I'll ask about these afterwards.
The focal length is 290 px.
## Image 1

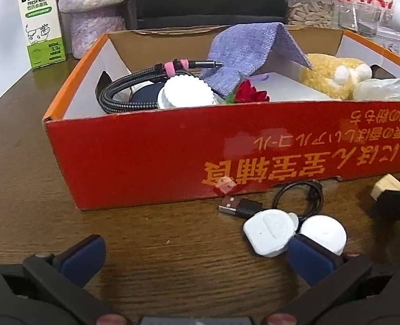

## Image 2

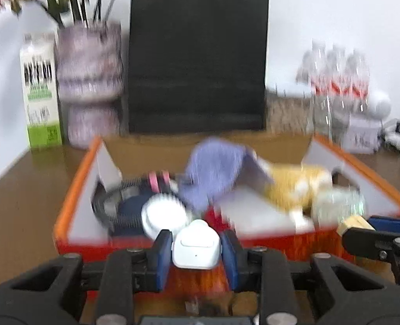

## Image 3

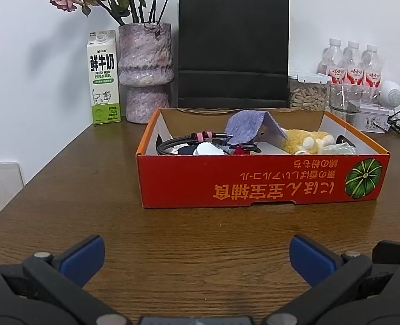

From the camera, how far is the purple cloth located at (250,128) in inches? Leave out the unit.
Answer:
16.8
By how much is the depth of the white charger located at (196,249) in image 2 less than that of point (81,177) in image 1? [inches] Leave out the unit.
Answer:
1.6
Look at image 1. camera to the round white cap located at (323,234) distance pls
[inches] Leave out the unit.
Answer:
6.1
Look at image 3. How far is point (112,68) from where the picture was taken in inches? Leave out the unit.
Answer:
26.0
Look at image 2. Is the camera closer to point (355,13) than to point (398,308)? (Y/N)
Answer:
N
